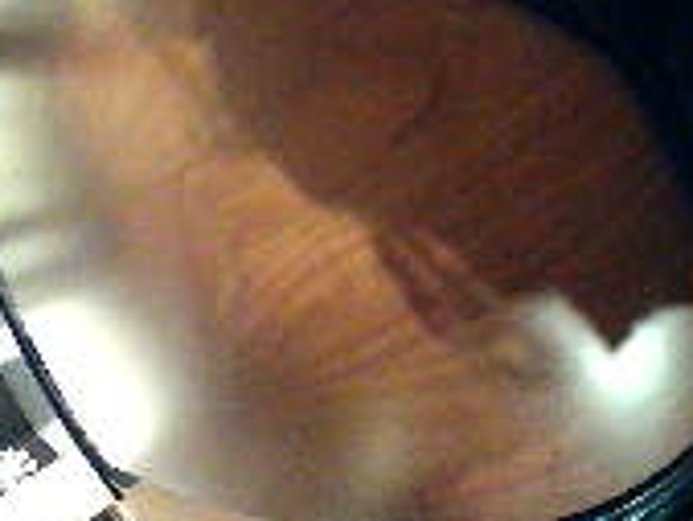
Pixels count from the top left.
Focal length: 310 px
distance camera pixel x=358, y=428 12.3 cm
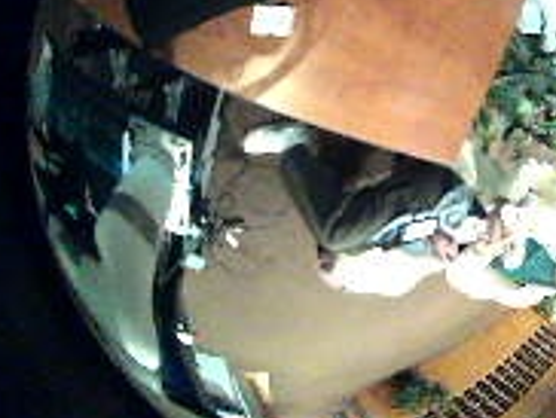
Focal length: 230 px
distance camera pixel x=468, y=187 57.2 cm
